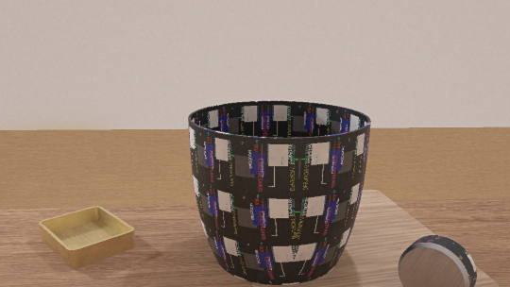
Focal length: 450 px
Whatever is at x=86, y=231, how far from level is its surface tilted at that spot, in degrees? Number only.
0
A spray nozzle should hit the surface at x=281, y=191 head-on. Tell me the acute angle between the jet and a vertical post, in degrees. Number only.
87
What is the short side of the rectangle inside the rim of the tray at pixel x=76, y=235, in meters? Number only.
0.089
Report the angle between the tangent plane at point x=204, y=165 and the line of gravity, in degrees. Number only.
1
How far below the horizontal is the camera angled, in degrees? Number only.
15
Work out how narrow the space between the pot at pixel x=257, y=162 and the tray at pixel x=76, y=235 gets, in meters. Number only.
0.108
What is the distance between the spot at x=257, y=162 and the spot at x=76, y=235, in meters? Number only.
0.367
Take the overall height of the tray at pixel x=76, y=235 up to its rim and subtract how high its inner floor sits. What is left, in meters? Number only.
0.024
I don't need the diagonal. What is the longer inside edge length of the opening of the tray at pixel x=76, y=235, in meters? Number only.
0.121
